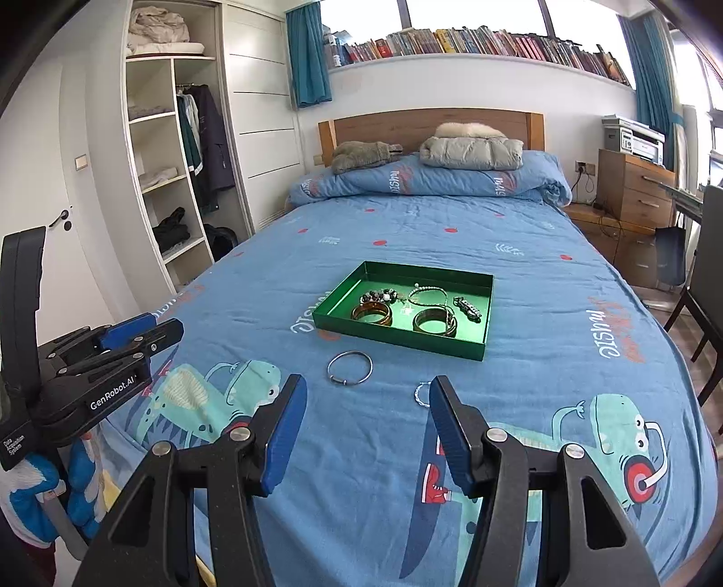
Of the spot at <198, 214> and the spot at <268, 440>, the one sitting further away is the spot at <198, 214>.
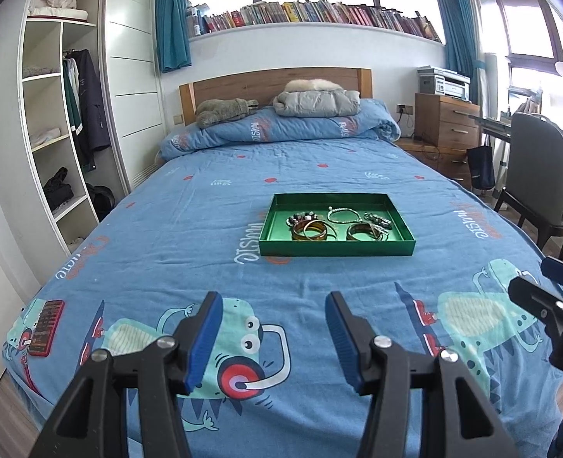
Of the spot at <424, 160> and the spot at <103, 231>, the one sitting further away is the spot at <424, 160>.
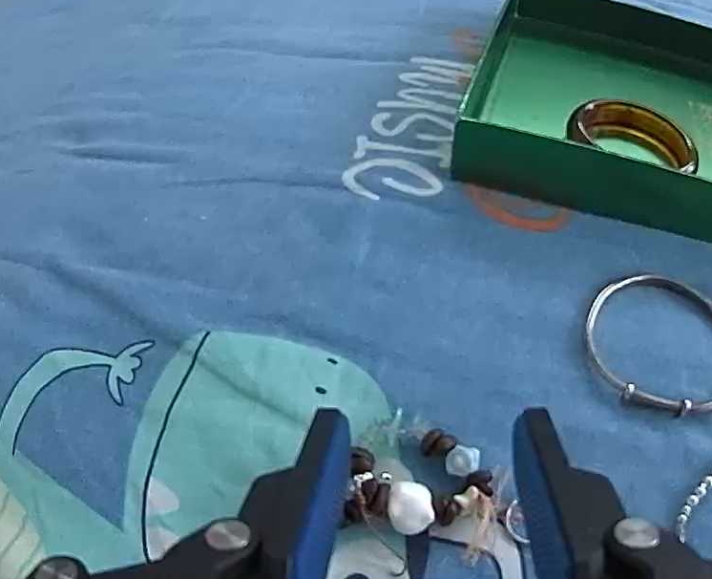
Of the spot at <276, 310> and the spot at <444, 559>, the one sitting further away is the spot at <276, 310>.
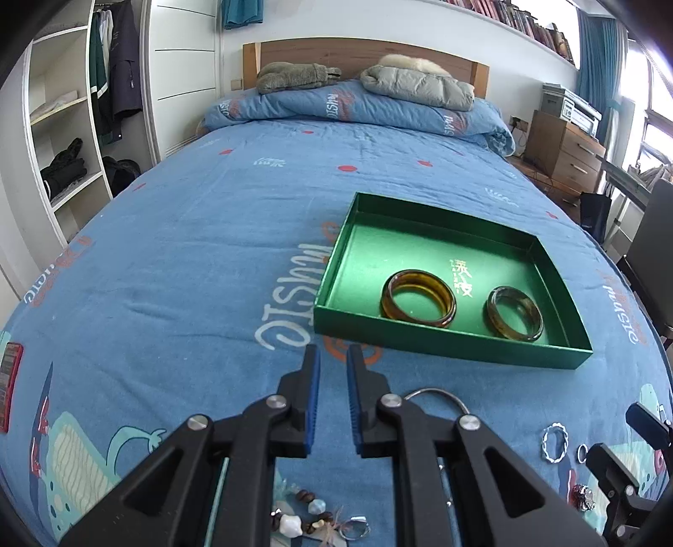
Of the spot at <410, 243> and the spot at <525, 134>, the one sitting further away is the spot at <525, 134>.
